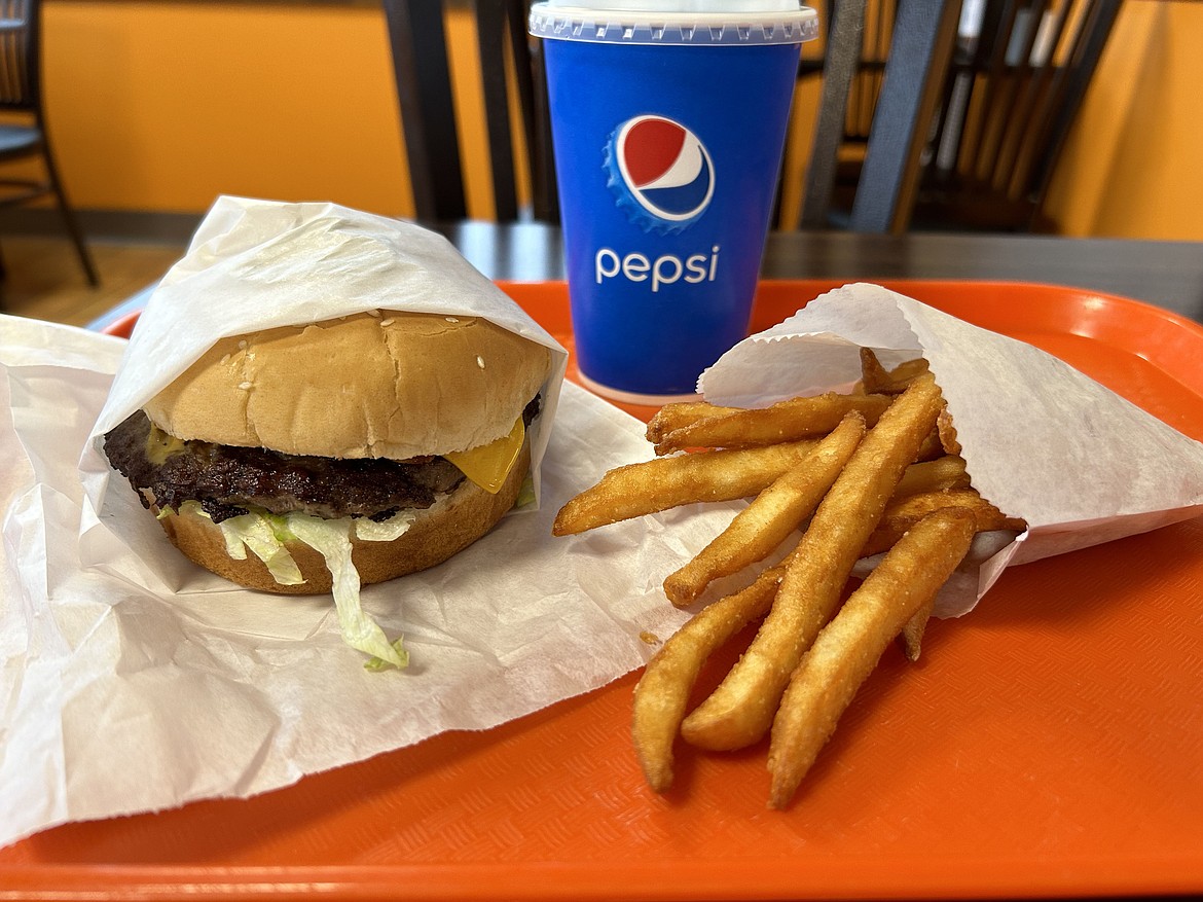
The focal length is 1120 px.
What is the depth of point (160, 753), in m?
0.238
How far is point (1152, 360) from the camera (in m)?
0.407
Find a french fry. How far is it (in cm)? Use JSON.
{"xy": [814, 575], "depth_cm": 26.0}
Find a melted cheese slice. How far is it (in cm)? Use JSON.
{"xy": [490, 460], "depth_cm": 30.5}
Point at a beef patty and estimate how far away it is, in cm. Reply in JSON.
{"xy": [275, 476], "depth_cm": 28.4}
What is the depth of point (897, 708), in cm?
26.4
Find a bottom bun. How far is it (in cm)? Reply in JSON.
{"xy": [368, 556], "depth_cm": 29.6}
